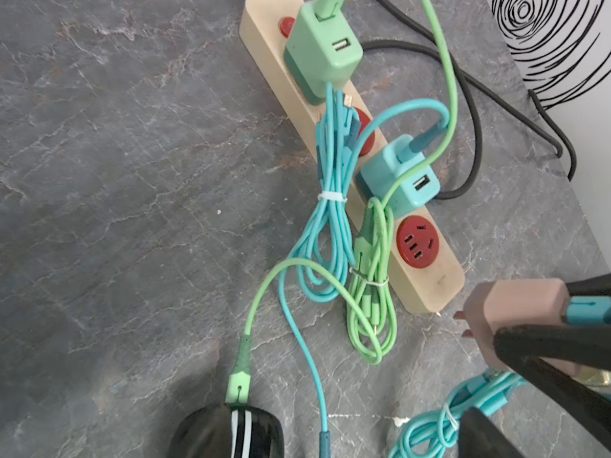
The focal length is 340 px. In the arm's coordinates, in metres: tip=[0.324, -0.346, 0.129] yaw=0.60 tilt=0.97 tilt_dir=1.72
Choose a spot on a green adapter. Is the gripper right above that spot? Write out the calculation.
Green adapter: pixel (324, 52)
Going straight down, the gripper lands at: (240, 394)
Error right in the image ≈ 0.013 m
Error up in the image ≈ 0.167 m
Image right, in the arm's axes = (cos(yaw), sin(yaw)) = (cos(0.60), sin(0.60)) = (0.825, 0.565)
Image up, in the arm's axes = (-sin(yaw), cos(yaw)) = (-0.565, 0.825)
Move = error right × image right + error up × image up = 0.013 × (0.825, 0.565) + 0.167 × (-0.565, 0.825) = (-0.084, 0.145) m
Goal = tip + move = (0.324, -0.346) + (-0.084, 0.145) = (0.240, -0.201) m
Distance to move = √((-0.084)² + 0.145²) = 0.168 m
Lined up (within 0.02 m)? 0.168 ≥ 0.02, so no
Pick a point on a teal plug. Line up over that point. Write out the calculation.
Teal plug: pixel (396, 159)
Going straight down, the gripper lands at: (240, 394)
Error right in the image ≈ 0.061 m
Error up in the image ≈ 0.118 m
Image right, in the arm's axes = (cos(yaw), sin(yaw)) = (cos(0.60), sin(0.60)) = (0.825, 0.565)
Image up, in the arm's axes = (-sin(yaw), cos(yaw)) = (-0.565, 0.825)
Move = error right × image right + error up × image up = 0.061 × (0.825, 0.565) + 0.118 × (-0.565, 0.825) = (-0.016, 0.132) m
Goal = tip + move = (0.324, -0.346) + (-0.016, 0.132) = (0.308, -0.214) m
Distance to move = √((-0.016)² + 0.132²) = 0.133 m
Already lined up (within 0.02 m)? 0.133 ≥ 0.02, so no
